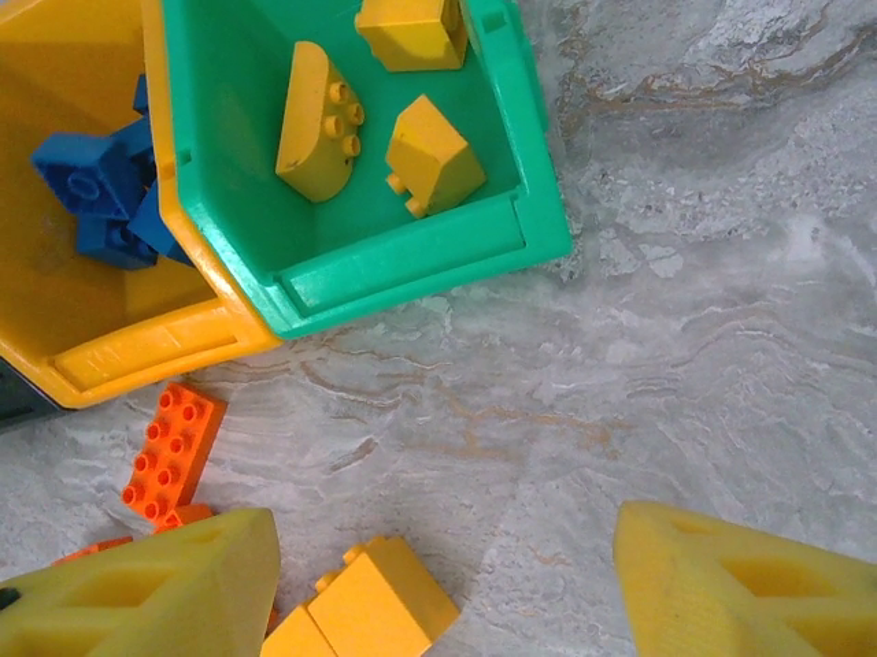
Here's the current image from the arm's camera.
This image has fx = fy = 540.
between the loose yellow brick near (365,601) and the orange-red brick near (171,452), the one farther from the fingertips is the orange-red brick.
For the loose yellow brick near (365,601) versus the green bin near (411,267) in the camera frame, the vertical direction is down.
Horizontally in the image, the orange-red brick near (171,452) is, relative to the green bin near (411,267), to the left.
